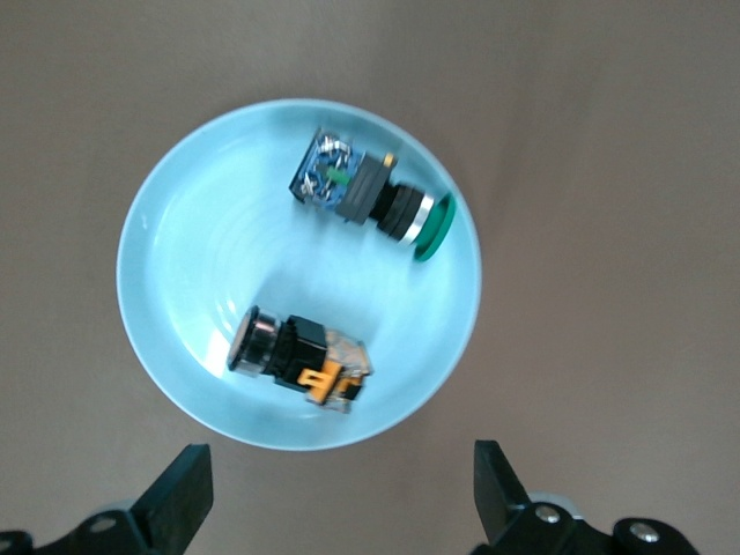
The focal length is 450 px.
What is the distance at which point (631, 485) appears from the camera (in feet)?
1.022

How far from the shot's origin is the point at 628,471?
0.308 metres

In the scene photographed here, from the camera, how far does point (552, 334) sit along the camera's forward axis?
0.278m

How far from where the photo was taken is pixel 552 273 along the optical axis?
26.9 cm

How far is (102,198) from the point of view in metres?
0.227

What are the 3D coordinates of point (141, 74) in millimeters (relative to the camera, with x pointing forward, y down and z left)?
(218, -102, 114)

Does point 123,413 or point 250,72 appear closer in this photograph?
point 250,72

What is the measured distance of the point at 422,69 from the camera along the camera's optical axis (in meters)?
0.235

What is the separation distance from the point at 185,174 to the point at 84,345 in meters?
0.110

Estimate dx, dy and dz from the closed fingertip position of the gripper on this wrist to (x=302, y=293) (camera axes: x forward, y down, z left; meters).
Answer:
(0.086, -0.056, 0.029)

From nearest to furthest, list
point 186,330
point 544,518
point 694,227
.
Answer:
point 544,518, point 186,330, point 694,227

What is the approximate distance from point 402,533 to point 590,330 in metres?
0.180

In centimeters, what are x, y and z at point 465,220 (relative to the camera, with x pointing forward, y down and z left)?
(23.3, -3.2, -4.8)

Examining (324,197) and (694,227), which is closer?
(324,197)

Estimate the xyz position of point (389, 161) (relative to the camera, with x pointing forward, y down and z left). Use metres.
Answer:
(0.216, -0.059, -0.007)

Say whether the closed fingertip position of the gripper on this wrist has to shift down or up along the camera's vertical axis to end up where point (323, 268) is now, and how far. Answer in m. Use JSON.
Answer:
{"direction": "up", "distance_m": 0.070}

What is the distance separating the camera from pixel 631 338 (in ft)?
0.939

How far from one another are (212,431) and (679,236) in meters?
0.307

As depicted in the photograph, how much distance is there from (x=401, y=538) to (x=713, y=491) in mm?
230

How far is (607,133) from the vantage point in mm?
255

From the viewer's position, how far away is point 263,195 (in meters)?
0.235

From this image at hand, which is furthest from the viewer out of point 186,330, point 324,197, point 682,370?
point 682,370

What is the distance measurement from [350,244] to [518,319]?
0.113 meters

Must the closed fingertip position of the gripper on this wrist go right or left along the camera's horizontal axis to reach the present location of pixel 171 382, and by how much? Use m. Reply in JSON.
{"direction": "left", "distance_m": 0.097}

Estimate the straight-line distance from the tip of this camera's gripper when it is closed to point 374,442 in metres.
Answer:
0.119

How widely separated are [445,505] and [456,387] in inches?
3.32

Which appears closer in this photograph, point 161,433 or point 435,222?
point 435,222
